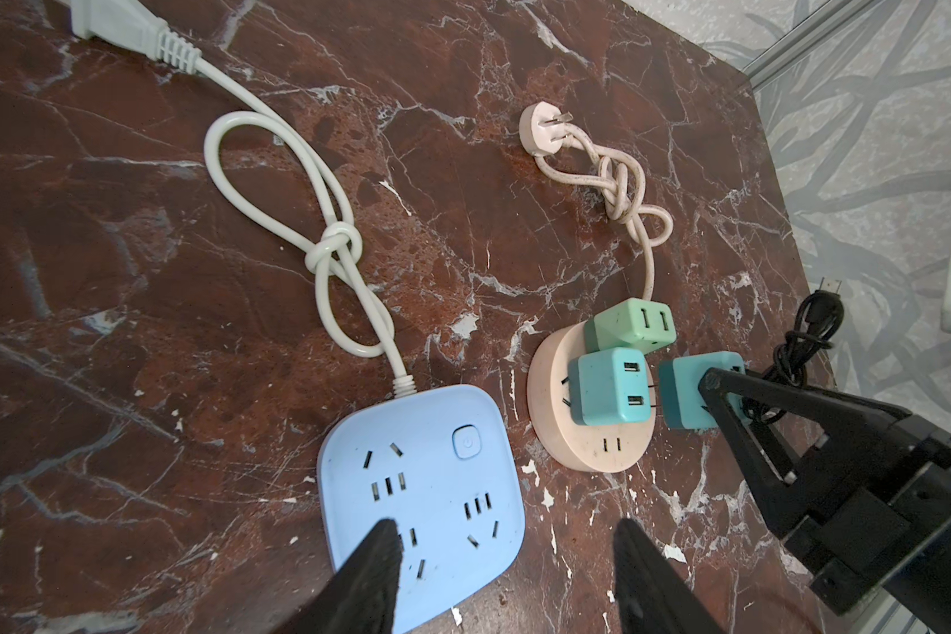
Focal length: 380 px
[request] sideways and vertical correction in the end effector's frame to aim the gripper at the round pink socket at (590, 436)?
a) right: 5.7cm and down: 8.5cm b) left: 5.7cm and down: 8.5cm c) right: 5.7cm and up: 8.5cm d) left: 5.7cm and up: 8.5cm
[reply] a) right: 5.7cm and down: 8.5cm
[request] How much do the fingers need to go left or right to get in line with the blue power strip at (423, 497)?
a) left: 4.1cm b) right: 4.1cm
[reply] a) left: 4.1cm
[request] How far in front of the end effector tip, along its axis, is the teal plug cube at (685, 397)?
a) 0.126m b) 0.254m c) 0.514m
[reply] a) 0.126m
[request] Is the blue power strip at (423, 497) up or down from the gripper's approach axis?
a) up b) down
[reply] b) down
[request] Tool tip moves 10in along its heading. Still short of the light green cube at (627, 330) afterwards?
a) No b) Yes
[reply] a) No
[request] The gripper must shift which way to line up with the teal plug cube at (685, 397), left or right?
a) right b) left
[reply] a) right
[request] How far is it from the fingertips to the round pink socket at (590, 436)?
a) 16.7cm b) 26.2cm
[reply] a) 16.7cm
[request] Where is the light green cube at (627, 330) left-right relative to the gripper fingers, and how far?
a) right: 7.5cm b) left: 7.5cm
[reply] a) right: 7.5cm
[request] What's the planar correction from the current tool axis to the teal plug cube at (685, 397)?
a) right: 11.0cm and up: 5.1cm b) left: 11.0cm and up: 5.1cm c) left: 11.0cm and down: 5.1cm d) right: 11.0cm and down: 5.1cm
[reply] d) right: 11.0cm and down: 5.1cm
